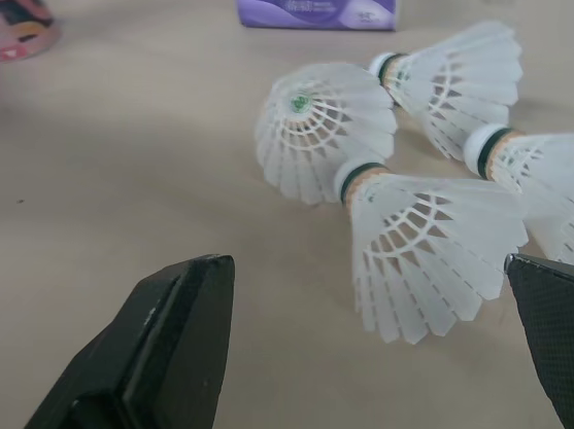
> how wide would u say the white shuttlecock near (x=328, y=114) is
(in centimetres) Return JSON.
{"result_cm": 7.0}
> Give me the range from the camera to the white shuttlecock near (x=328, y=114). (in centimetres) Return JSON.
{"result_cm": 18.9}
